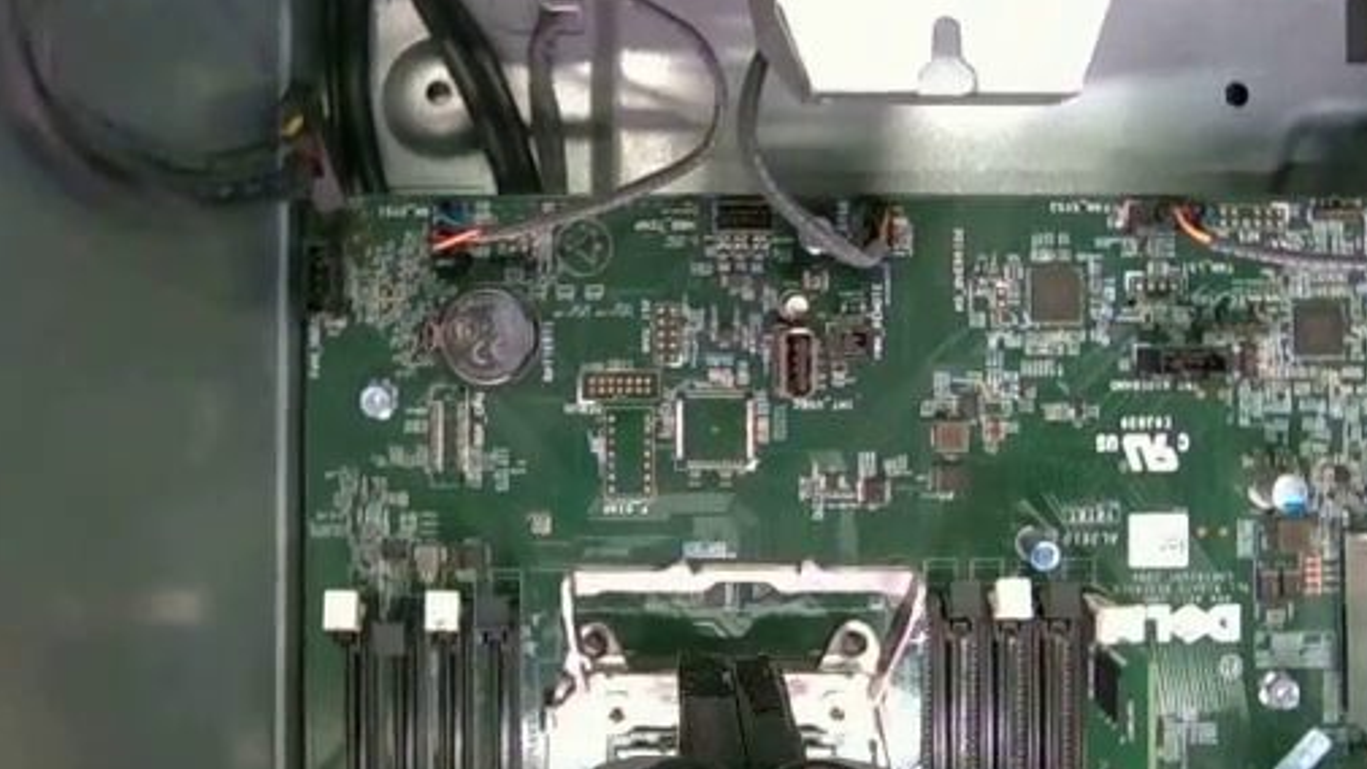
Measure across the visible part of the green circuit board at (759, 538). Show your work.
Physical size ≈ 22.5 cm
Edge pixels: (307, 538), (1341, 538)
Size in the image = 1341 - 307 = 1034 px
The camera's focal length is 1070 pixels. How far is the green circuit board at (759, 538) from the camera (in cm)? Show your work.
Depth = focal length * physical size / size in the image = 1070 * 22.5 / 1034 = 23.3 cm
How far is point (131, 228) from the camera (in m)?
0.16
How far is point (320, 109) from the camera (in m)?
0.22
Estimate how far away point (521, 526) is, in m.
0.23
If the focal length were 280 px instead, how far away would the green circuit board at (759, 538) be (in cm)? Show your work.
Depth = focal length * physical size / size in the image = 280 * 22.5 / 1034 = 6.1 cm
